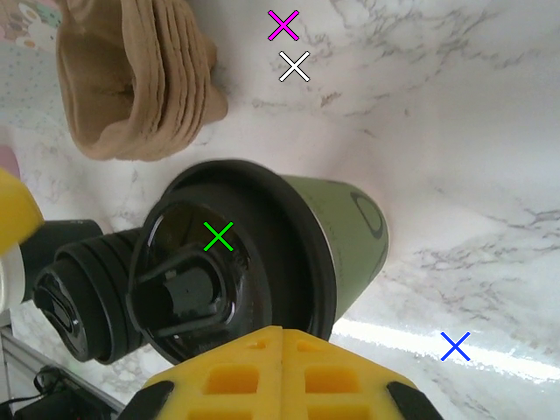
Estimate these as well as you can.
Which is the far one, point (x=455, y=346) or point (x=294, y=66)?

point (x=294, y=66)

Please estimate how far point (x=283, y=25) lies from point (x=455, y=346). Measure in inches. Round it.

9

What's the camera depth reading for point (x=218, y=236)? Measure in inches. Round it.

4

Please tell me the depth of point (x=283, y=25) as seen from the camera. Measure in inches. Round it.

9

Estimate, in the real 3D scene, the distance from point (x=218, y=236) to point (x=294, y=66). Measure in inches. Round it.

6

